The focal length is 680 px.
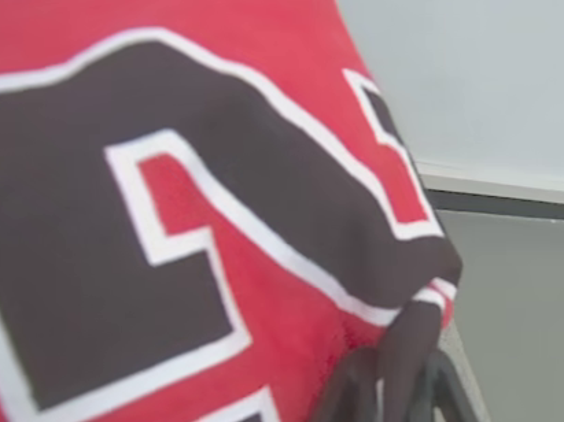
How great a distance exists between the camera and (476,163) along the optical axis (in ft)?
2.402

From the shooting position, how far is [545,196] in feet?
2.681

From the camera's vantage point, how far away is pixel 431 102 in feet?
2.079

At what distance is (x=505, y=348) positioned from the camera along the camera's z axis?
0.713m

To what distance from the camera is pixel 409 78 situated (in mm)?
606
